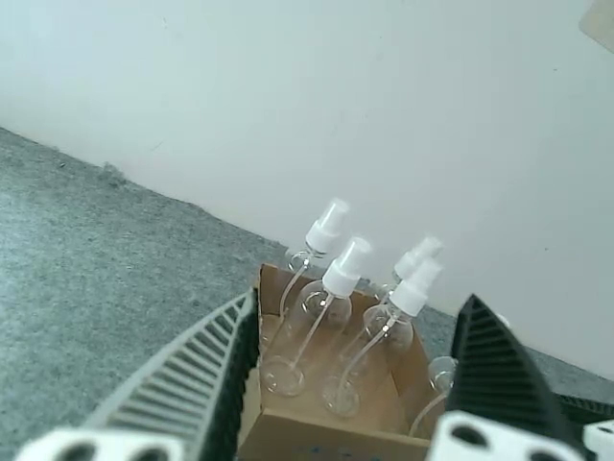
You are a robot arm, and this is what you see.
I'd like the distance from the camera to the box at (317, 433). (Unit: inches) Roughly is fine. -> Depth: 11 in.
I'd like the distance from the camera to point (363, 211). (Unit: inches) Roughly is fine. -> Depth: 21 in.
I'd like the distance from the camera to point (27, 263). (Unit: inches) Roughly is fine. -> Depth: 14 in.
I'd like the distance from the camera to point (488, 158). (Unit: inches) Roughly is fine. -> Depth: 19 in.
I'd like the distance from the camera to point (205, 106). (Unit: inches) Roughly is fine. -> Depth: 19 in.
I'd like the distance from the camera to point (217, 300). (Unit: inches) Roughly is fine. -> Depth: 16 in.
